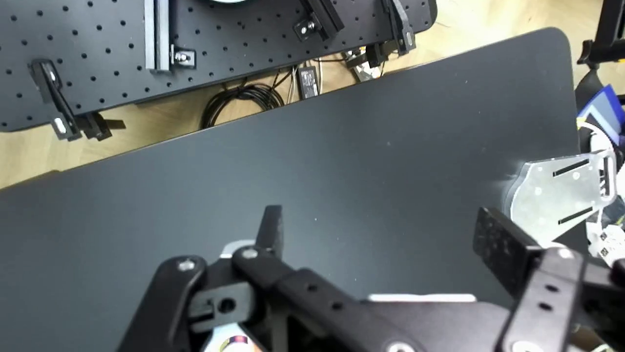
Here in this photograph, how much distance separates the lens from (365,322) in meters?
0.077

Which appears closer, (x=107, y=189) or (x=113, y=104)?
(x=113, y=104)

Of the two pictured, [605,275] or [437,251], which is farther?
[437,251]

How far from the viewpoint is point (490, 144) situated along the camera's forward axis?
72.0cm

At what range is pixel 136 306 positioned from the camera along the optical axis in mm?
591

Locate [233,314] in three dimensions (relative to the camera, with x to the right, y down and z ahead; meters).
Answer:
(-0.026, 0.044, 0.115)

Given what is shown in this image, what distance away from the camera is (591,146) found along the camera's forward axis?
3.016 feet

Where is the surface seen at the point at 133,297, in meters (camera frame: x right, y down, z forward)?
(-0.296, 0.196, 0.587)

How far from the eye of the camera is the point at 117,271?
22.60 inches

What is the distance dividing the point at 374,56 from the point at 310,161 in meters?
0.222

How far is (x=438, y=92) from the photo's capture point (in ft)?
2.194

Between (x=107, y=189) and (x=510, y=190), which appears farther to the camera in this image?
(x=510, y=190)

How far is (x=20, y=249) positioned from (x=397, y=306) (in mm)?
638

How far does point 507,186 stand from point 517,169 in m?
0.041

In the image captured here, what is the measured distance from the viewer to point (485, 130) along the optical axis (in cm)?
71.1

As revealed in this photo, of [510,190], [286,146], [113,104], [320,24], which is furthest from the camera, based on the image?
[510,190]

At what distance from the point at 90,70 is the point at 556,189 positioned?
0.886m

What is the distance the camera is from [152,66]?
0.484 m

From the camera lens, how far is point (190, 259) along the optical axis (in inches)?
4.26

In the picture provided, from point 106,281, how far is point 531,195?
818 millimetres

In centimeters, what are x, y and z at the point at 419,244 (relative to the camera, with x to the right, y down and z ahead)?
(21.0, 13.4, 71.7)

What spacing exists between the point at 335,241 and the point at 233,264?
568 millimetres

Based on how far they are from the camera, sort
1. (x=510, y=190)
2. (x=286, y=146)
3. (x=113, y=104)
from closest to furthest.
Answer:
(x=113, y=104) < (x=286, y=146) < (x=510, y=190)
